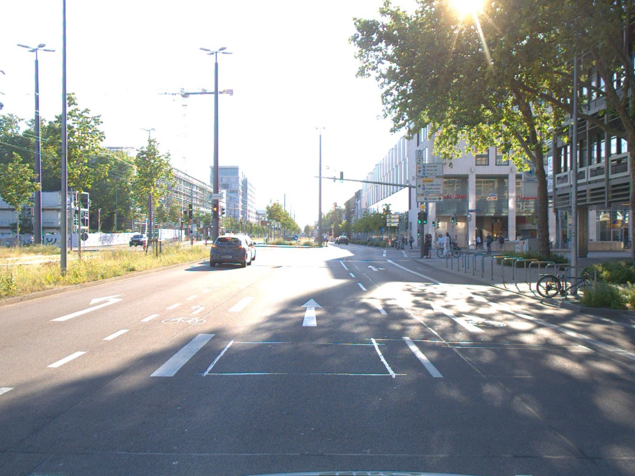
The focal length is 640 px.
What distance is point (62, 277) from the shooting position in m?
19.7

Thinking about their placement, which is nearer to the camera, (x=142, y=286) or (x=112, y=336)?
(x=112, y=336)

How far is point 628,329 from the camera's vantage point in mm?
11817

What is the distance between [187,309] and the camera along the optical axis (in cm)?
1334

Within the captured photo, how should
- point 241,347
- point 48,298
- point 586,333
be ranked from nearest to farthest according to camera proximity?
1. point 241,347
2. point 586,333
3. point 48,298

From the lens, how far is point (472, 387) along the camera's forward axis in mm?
6770

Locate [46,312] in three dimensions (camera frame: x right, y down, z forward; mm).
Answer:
(-5200, 1357, 12455)

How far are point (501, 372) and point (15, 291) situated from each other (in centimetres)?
1104

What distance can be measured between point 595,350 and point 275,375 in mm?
5054

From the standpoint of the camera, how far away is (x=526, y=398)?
6379 mm

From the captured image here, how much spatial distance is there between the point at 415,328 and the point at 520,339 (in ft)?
5.94

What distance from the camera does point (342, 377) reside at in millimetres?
7224

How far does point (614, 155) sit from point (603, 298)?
20.4 metres

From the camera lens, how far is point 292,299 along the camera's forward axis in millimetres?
15917

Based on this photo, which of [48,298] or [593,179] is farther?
[593,179]

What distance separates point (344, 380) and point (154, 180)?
27.1m

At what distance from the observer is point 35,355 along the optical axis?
832cm

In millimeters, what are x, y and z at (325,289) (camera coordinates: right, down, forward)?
(240, 1460, 18908)

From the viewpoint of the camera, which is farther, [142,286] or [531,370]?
[142,286]

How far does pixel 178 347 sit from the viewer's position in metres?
8.93

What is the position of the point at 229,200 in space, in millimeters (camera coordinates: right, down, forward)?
(-6549, -2721, 48308)

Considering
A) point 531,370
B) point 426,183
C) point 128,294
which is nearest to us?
point 531,370

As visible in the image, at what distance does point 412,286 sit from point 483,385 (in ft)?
47.9
